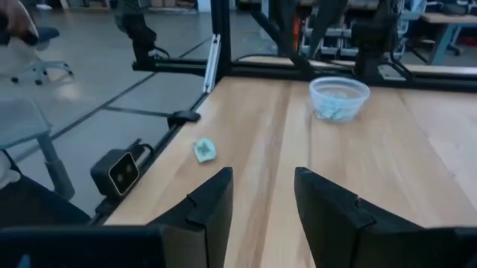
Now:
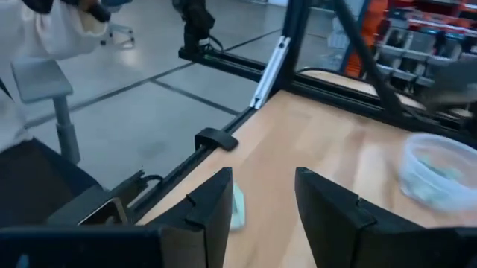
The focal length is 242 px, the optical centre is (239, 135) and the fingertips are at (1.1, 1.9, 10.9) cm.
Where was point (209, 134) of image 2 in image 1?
[178, 114]
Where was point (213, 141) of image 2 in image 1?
[182, 119]
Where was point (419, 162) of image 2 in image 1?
[323, 95]
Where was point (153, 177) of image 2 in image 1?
[146, 146]
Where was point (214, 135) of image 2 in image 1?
[182, 114]
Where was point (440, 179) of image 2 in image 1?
[336, 100]
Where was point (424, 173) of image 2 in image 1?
[328, 101]
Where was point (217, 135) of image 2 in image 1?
[184, 113]
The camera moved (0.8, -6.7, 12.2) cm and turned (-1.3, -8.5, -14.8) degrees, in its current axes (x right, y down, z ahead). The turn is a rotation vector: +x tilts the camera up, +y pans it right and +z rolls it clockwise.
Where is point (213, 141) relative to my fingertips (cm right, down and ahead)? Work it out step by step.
Match in image 1: (182, 119)
Lens distortion: small
With the camera's turn undone = (182, 119) rotated by (1.3, 8.5, 14.8) degrees = (225, 105)
Shift in y = 105 - 141 = -36 px
Pixels from centre = 105 - 135 = -30 px
Depth = (focal length · move down - pixels from centre · move ahead) / shift = (242 · (-6.7) - (-30) · 12.2) / (-36) = (-1621.4 - (-366)) / (-36) = -1255.4 / (-36) = 34.9 cm
Right of the camera = (x - centre x) · depth / focal length = (213 - 239) · 34.9 / 242 = -3.7 cm
Down from the camera = (y - centre y) · depth / focal length = (141 - 135) · 34.9 / 242 = 0.9 cm
From the fingertips = (right, down, depth) - fingertips = (-3.7, 0.9, 34.9) - (1.1, 1.9, 10.9) = (-4.8, -1.0, 24.0) cm
Is that point where the fingertips would close? no
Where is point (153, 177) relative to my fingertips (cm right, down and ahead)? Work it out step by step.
Match in image 1: (146, 146)
Lens distortion: small
With the camera's turn undone = (146, 146) rotated by (1.3, 8.5, 14.8) degrees = (186, 122)
Shift in y = 122 - 177 = -55 px
Pixels from centre = 122 - 135 = -13 px
Depth = (focal length · move down - pixels from centre · move ahead) / shift = (242 · (-6.7) - (-13) · 12.2) / (-55) = (-1621.4 - (-158.6)) / (-55) = -1462.8 / (-55) = 26.6 cm
Right of the camera = (x - centre x) · depth / focal length = (153 - 239) · 26.6 / 242 = -9.5 cm
Down from the camera = (y - centre y) · depth / focal length = (177 - 135) · 26.6 / 242 = 4.6 cm
From the fingertips = (right, down, depth) - fingertips = (-9.5, 4.6, 26.6) - (1.1, 1.9, 10.9) = (-10.6, 2.7, 15.7) cm
Is that point where the fingertips would close? no
